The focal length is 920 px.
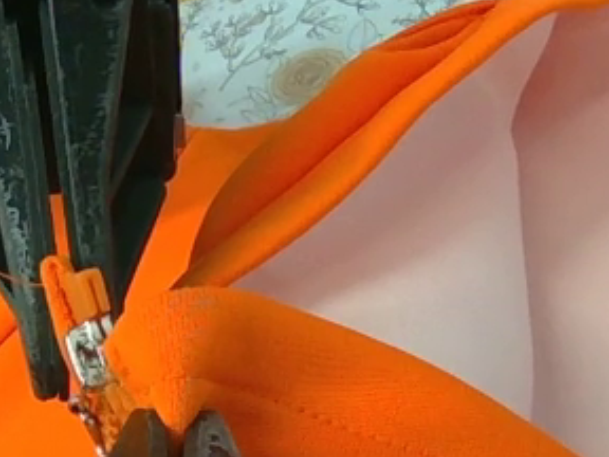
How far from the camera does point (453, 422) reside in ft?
0.51

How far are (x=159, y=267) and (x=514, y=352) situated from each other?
0.16 meters

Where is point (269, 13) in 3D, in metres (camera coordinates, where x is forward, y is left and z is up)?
(0.500, 0.020, 0.113)

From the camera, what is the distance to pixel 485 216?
264 millimetres

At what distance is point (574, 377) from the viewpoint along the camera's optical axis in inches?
12.14

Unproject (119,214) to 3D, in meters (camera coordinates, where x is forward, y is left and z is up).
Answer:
(0.220, 0.045, 0.003)

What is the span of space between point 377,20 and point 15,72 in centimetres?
30.8

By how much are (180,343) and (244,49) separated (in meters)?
0.36

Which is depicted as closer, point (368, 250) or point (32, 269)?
point (32, 269)

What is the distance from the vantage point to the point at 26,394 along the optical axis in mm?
358

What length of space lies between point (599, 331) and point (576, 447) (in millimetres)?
44

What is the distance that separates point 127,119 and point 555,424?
6.71 inches

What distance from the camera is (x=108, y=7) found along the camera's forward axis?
0.19 metres

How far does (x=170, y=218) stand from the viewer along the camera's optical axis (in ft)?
1.29

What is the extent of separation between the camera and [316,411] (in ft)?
0.48

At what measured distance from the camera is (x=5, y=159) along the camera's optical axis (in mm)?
178

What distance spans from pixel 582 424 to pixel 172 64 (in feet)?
0.56

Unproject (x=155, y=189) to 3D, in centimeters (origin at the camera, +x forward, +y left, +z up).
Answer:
(24.1, 4.0, 1.0)

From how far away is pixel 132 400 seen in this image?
14.9cm
